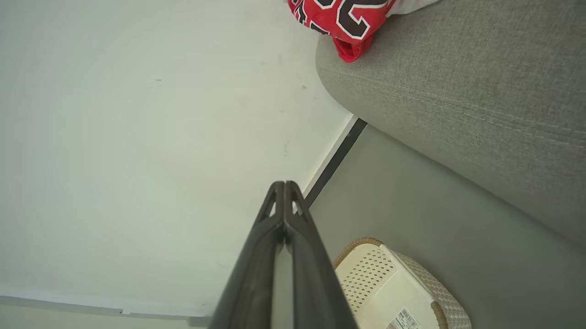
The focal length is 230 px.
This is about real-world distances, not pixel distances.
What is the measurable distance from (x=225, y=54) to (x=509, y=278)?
2.366ft

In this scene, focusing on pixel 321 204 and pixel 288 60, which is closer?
pixel 288 60

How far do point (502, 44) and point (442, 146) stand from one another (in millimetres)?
107

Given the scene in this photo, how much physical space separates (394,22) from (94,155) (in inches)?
29.50

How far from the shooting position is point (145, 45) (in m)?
0.477

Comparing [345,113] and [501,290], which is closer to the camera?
[501,290]

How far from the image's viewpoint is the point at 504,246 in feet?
1.164

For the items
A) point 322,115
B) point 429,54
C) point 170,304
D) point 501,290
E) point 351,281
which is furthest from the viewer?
point 170,304

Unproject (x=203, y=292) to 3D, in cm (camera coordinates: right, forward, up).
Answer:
(-41.2, 99.0, -50.6)

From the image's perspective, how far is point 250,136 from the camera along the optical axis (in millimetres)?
647

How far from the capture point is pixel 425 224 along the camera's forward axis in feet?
1.570

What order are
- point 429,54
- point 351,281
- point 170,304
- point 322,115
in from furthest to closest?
point 170,304, point 322,115, point 351,281, point 429,54

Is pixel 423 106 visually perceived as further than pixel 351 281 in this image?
No

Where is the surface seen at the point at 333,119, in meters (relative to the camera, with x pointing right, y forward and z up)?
(0.121, 0.674, 0.193)

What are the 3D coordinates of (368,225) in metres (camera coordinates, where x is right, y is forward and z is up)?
(0.207, 0.604, -0.120)

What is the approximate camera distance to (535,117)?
13.2cm

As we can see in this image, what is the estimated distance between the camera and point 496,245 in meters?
0.364

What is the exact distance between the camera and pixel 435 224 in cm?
46.2

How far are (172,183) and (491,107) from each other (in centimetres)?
73.7

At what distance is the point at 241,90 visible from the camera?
0.574 m

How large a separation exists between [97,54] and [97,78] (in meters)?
0.054

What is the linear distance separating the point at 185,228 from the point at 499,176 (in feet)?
2.738

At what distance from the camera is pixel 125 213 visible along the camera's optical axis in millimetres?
695
